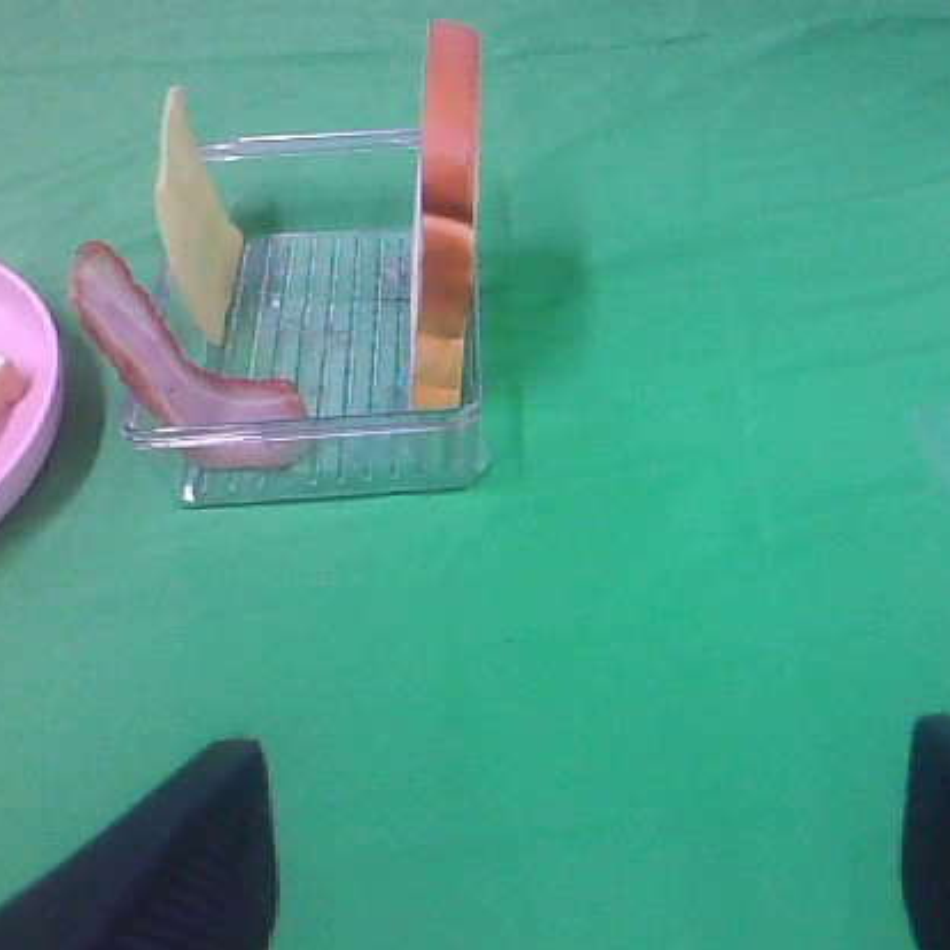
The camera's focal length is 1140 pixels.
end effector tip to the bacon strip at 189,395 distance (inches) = 15
